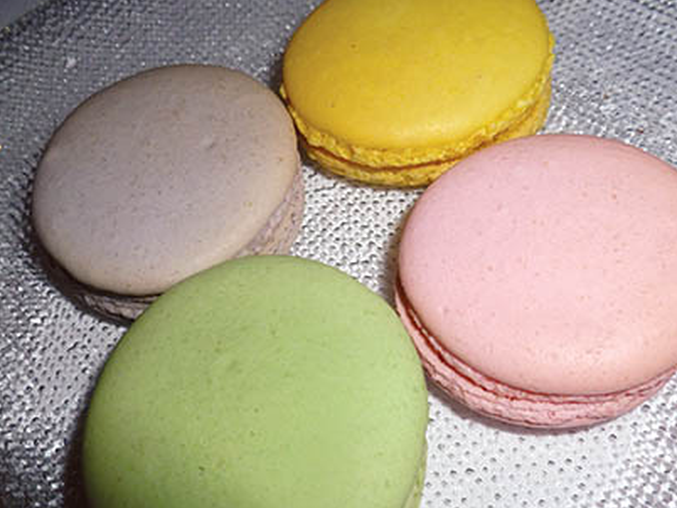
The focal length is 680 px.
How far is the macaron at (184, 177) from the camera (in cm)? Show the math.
Edge pixels: (31, 192), (304, 192)
Physical size ~ 4.7 cm
Size in the image = 304 - 31 = 273 px
Depth = focal length * physical size / size in the image = 680 * 4.7 / 273 = 11.7 cm
